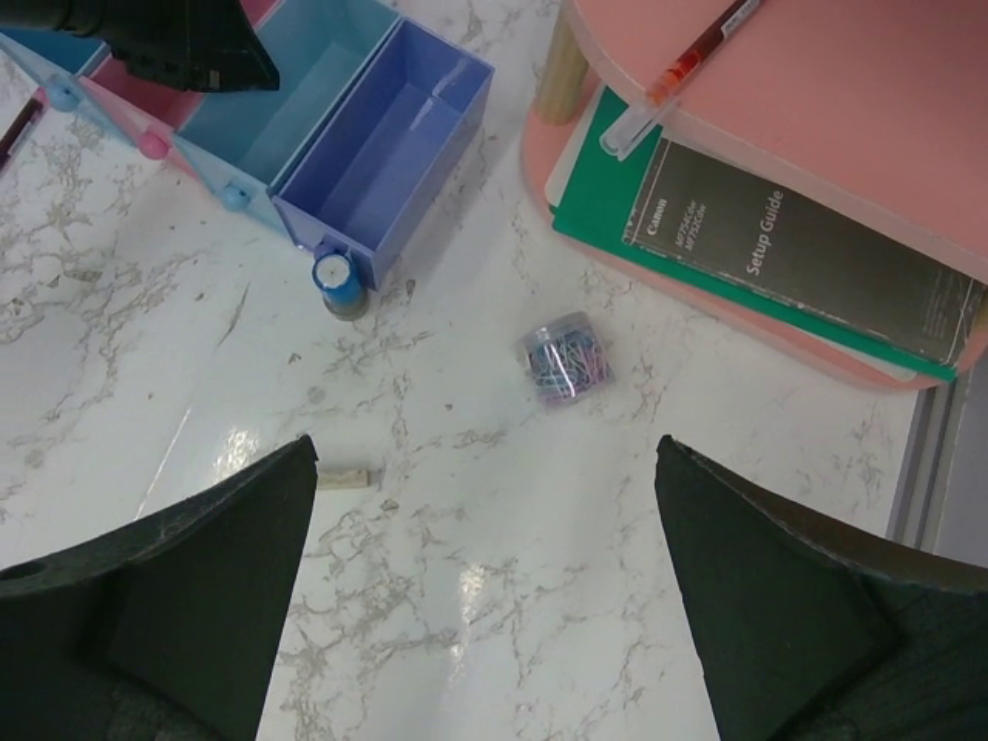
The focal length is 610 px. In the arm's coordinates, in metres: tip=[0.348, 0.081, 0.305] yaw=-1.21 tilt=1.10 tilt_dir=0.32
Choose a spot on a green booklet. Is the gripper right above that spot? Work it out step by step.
Green booklet: pixel (602, 189)
Going straight down, the gripper lands at: (454, 496)
Gap right in the picture ≈ 0.108 m
Gap up in the picture ≈ 0.223 m
Picture right, in the arm's axes = (cos(yaw), sin(yaw)) = (cos(-1.21), sin(-1.21)) = (0.353, -0.936)
Picture up, in the arm's axes = (-sin(yaw), cos(yaw)) = (0.936, 0.353)
Move = gap right · picture right + gap up · picture up = 0.108 · (0.353, -0.936) + 0.223 · (0.936, 0.353) = (0.247, -0.022) m
New position = tip + move = (0.348, 0.081) + (0.247, -0.022) = (0.595, 0.059) m
Distance to move = √(0.247² + (-0.022)²) = 0.248 m
Lined up (within 0.02 m)? 0.248 ≥ 0.02, so no
